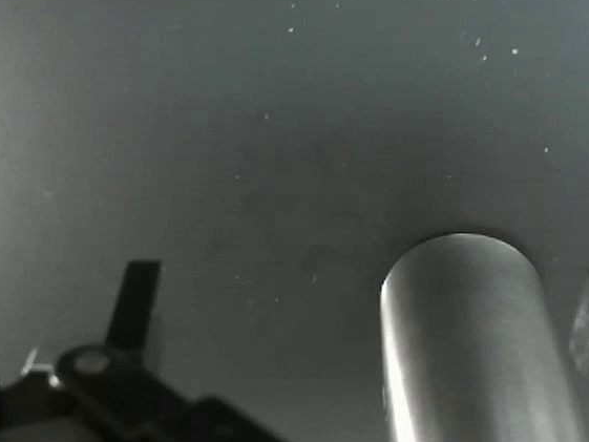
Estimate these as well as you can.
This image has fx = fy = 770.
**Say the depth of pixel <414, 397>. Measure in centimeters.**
About 35.1 centimeters

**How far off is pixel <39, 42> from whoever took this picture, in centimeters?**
About 44.3 centimeters

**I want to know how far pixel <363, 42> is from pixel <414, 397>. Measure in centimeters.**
About 19.3 centimeters

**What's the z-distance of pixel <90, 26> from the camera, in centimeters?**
About 43.7 centimeters

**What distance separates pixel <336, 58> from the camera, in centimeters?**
About 43.2 centimeters

